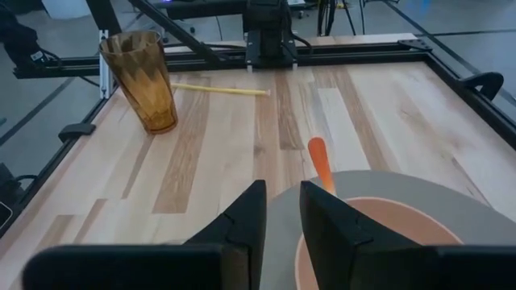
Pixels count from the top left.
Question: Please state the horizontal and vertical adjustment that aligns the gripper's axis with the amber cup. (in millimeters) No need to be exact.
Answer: Left: 189 mm / up: 12 mm.

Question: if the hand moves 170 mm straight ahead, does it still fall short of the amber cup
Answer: Yes.

